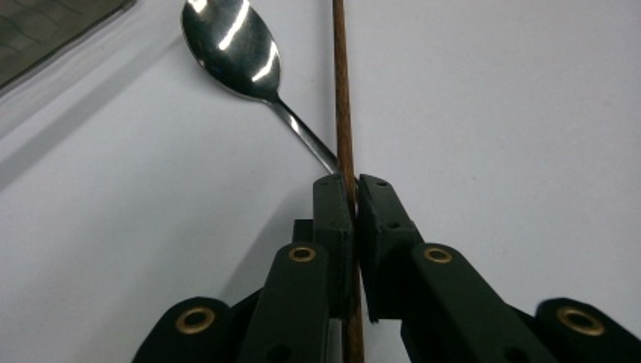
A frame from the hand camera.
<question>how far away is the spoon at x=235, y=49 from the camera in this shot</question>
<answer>Around 136 millimeters</answer>
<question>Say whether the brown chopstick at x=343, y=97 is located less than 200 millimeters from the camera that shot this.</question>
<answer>Yes</answer>
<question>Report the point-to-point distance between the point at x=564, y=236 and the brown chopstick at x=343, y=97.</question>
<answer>Around 107 millimeters</answer>
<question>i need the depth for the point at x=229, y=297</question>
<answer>Around 106 millimeters</answer>
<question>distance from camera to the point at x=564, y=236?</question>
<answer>Around 132 millimeters</answer>
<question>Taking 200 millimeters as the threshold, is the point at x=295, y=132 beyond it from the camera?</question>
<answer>No</answer>
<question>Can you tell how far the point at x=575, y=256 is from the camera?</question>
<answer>Around 129 millimeters</answer>
